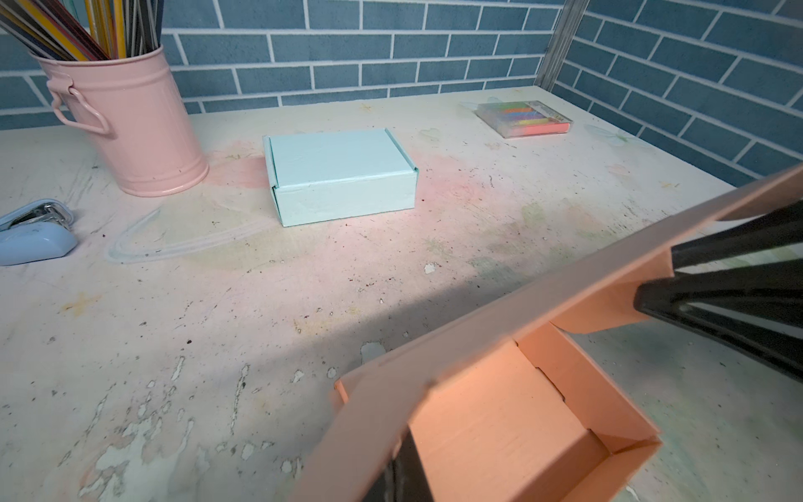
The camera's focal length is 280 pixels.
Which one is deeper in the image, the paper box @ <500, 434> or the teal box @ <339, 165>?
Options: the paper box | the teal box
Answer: the teal box
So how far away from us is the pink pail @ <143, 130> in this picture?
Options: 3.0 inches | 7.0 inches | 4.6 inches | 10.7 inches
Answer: 10.7 inches
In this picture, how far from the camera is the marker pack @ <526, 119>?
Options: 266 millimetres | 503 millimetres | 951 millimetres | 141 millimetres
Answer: 503 millimetres
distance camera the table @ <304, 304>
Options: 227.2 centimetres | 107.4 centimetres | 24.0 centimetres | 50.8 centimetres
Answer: 24.0 centimetres
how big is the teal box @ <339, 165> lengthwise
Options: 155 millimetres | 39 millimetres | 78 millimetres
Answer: 155 millimetres
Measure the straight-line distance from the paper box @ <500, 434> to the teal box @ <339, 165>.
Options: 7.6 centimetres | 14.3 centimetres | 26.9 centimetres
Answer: 26.9 centimetres
